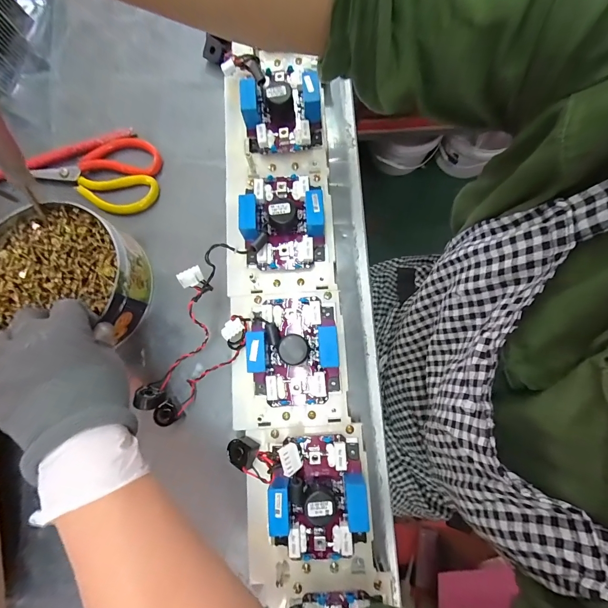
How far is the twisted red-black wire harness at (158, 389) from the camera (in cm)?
32.0
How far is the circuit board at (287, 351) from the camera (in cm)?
30.1
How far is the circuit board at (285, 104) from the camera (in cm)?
34.2
